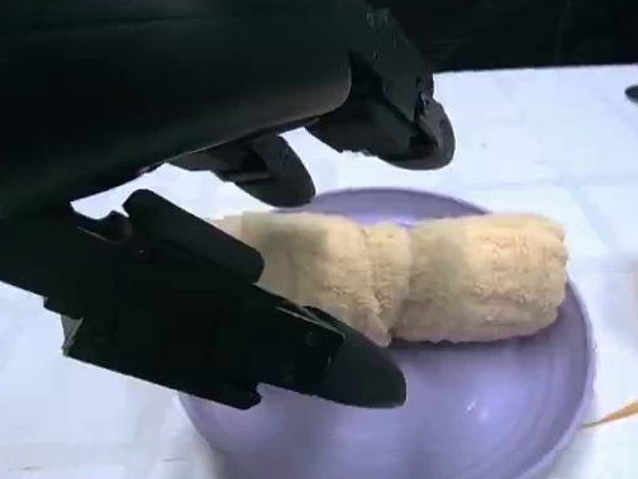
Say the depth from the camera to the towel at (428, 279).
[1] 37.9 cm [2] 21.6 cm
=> [2]
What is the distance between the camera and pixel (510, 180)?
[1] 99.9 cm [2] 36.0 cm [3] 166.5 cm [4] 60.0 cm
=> [2]
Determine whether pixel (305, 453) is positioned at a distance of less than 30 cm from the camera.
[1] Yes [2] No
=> [1]
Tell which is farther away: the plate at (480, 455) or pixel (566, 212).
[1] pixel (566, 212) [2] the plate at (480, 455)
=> [1]
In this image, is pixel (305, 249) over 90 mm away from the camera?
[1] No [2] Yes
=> [2]
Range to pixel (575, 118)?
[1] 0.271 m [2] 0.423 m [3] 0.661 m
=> [2]
